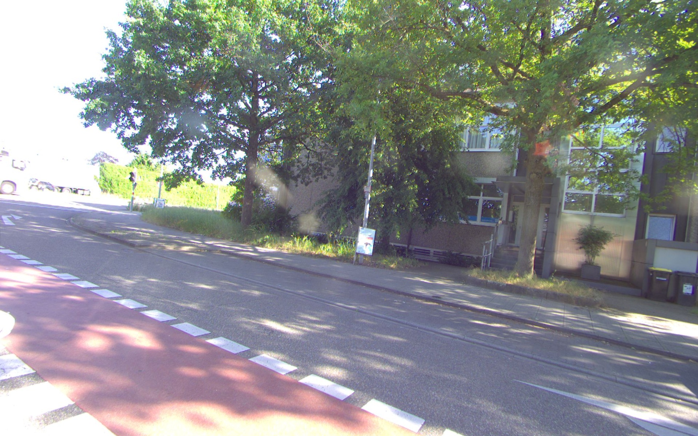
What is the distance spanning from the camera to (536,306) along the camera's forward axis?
8.48m

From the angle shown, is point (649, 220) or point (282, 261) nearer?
point (282, 261)

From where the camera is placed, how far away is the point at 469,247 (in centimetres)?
1902

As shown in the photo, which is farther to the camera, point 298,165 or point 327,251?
point 298,165

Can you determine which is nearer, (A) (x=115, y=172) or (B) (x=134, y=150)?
(B) (x=134, y=150)

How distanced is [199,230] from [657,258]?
18.0 metres

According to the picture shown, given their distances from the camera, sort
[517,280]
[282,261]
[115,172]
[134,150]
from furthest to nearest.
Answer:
[115,172] → [134,150] → [282,261] → [517,280]

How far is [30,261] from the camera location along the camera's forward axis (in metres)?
7.16

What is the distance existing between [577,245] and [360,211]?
10310 mm

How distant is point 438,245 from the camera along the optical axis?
19.9 metres

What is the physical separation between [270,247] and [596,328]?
10467 mm

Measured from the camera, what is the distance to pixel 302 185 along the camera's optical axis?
25043 mm

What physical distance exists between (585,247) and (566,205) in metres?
3.36

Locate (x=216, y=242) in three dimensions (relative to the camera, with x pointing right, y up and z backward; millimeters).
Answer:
(-5230, -551, -13972)

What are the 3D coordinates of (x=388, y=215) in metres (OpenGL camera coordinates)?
(1.49, 0.47, -14.10)

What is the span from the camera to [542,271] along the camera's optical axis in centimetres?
1449

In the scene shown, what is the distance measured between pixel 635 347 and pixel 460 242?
13.1 m

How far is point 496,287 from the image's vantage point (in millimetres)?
9948

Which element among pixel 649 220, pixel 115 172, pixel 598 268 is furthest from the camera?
pixel 115 172

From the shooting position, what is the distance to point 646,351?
6.16 m

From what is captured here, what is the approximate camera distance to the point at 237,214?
65.6ft

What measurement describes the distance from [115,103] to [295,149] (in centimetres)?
1146

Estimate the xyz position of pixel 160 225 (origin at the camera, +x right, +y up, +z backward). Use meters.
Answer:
(-9.56, 0.14, -18.03)
